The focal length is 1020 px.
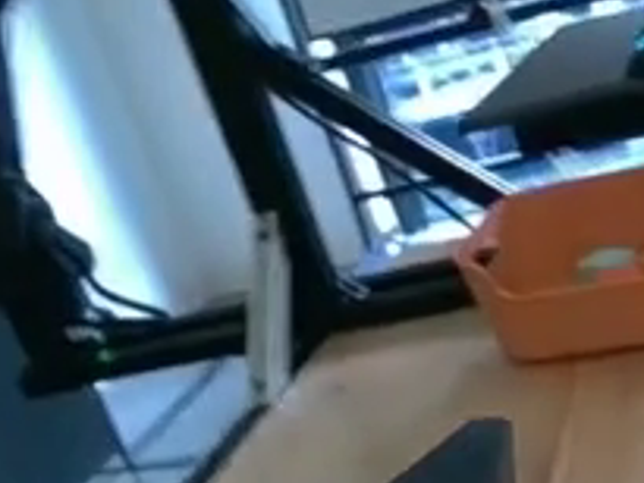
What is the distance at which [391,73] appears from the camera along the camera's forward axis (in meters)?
3.486

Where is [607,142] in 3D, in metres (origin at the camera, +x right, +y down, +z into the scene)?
(0.309, -0.110, 1.087)

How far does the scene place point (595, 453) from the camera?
508mm

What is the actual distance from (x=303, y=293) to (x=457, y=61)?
8.739 feet

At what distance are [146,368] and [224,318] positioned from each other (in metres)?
0.081

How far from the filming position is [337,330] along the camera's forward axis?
2.719ft

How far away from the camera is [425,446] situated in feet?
1.928

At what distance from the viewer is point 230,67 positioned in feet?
2.554

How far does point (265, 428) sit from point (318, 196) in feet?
0.670

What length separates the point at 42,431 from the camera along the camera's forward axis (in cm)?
280.3

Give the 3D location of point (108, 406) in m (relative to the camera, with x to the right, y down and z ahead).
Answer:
(-0.551, 0.451, 3.004)

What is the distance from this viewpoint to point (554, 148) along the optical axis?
3.698 feet

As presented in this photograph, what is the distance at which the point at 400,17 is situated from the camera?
133.14 inches

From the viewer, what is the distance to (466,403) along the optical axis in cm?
62.2

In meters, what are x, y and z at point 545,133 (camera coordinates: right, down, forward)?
(0.246, -0.122, 1.124)
